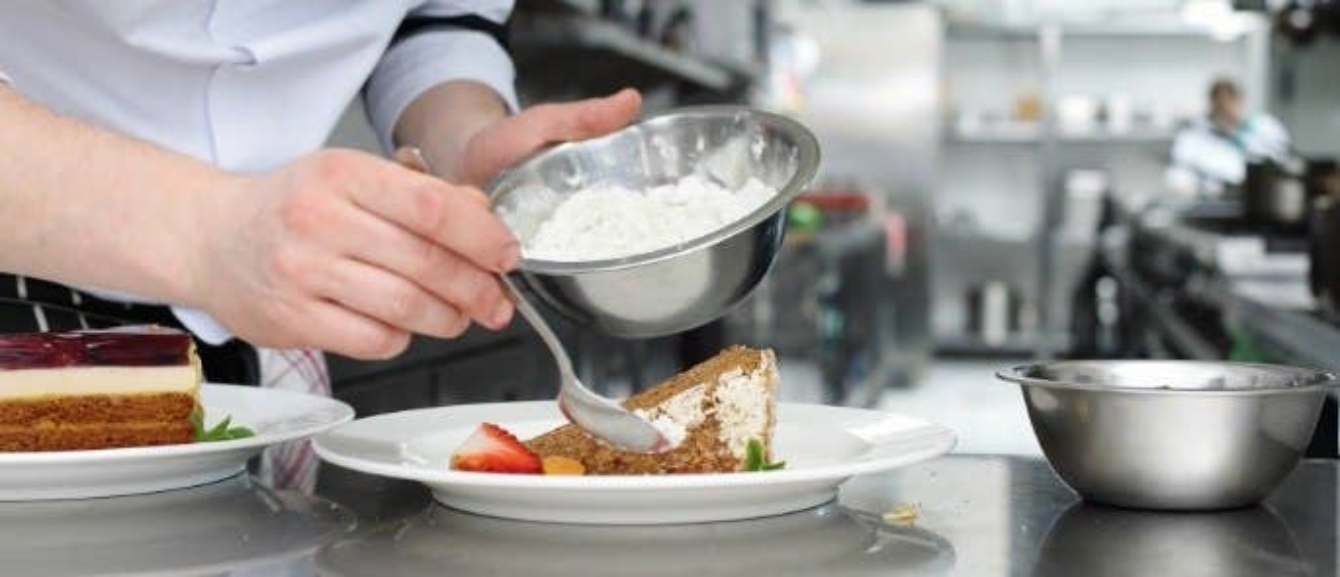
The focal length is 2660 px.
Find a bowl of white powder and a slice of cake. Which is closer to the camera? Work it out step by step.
Bowl of white powder: at (656, 216), depth ≈ 130.2 cm
Slice of cake: at (689, 421), depth ≈ 116.7 cm
Comparison: 116.7 < 130.2
Answer: slice of cake
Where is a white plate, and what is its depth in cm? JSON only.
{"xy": [632, 495], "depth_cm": 109.0}
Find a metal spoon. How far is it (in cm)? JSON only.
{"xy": [572, 386], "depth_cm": 114.2}
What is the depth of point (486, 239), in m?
1.045
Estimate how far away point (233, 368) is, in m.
1.557
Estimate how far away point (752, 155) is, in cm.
136.4
